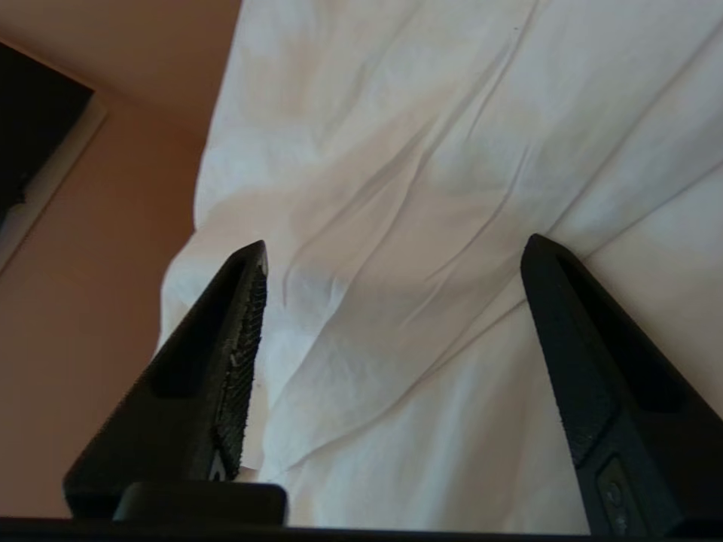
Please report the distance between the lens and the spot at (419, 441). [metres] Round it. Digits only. 0.14
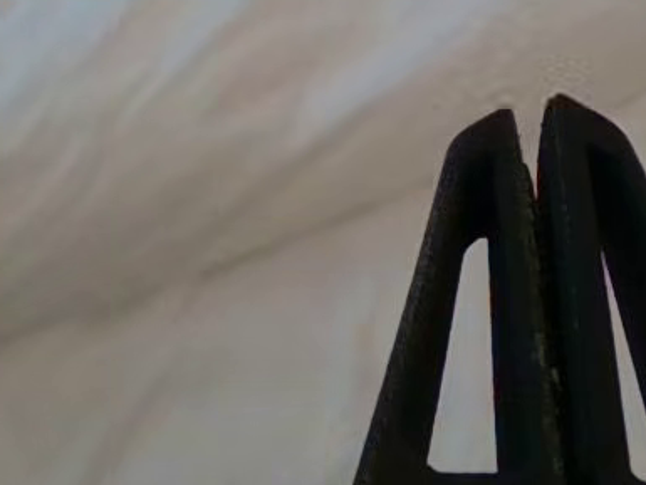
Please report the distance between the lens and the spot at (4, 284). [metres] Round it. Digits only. 0.34
